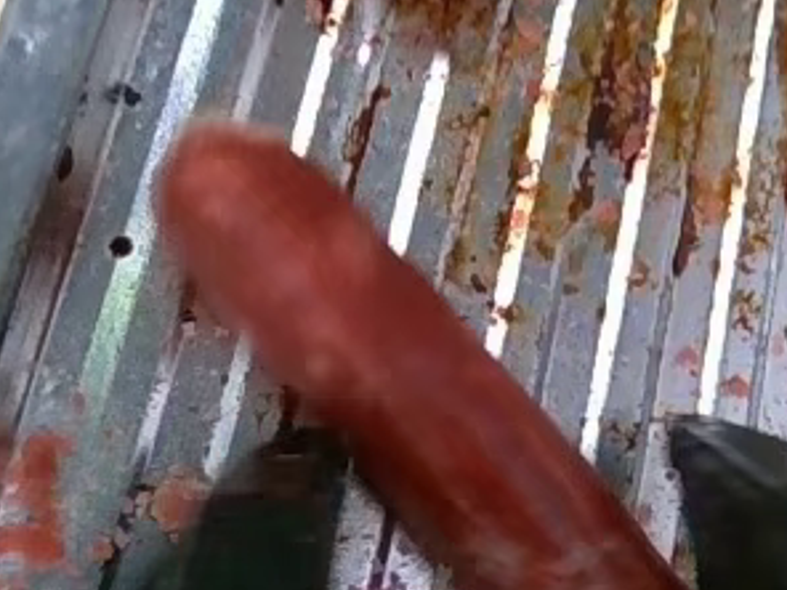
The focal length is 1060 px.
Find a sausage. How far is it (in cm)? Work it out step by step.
Location: (461, 506)
Opposite edges: (445, 571), (581, 456)
Size in the image = sqrt((581 - 445)^2 + (571 - 456)^2) = 178 px
Actual size ≈ 1.7 cm
Depth = focal length * actual size / size in the image = 1060 * 1.7 / 178 = 10.1 cm
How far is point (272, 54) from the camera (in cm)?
11.5
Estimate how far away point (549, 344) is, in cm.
11.6
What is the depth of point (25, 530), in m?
0.098
